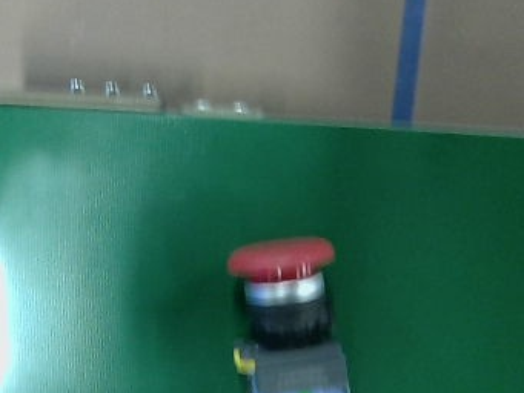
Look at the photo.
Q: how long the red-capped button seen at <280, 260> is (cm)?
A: About 4.2 centimetres, I think.
